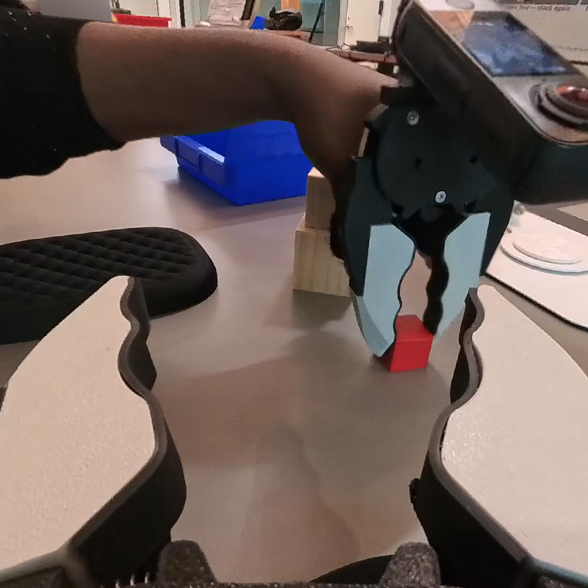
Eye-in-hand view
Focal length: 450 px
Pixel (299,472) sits 0.211 m from the camera.
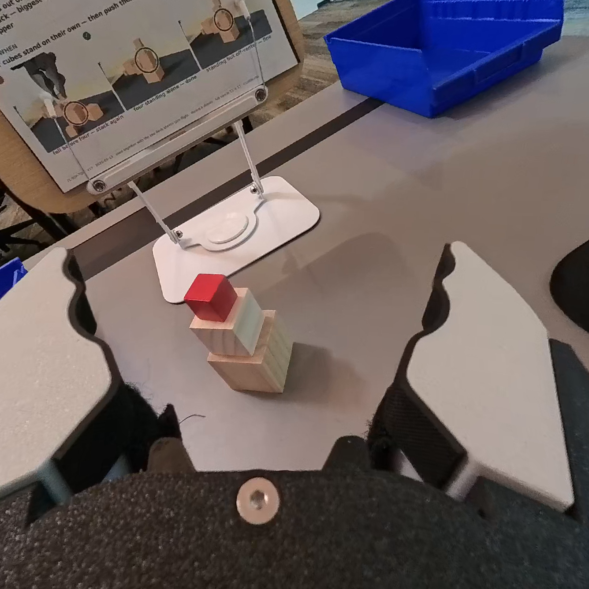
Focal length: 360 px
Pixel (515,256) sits 0.332 m from the camera.
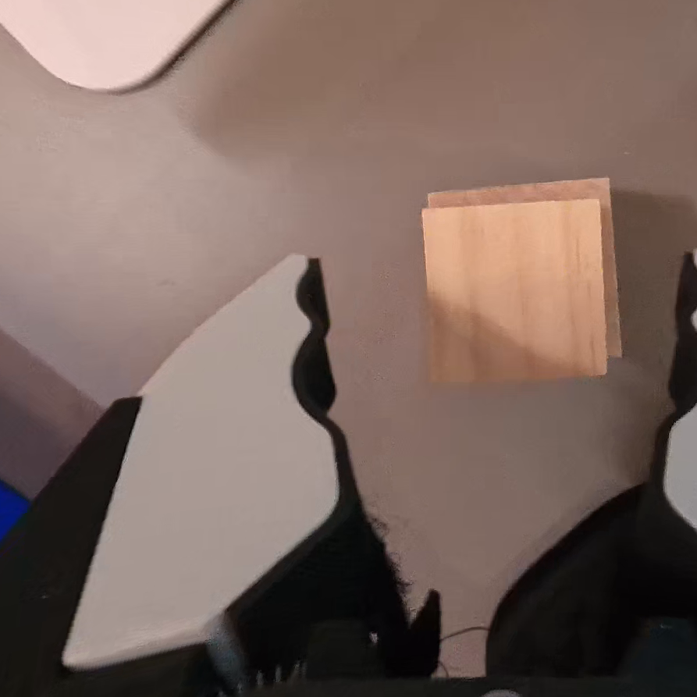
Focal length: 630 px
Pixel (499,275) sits 0.134 m from the camera.
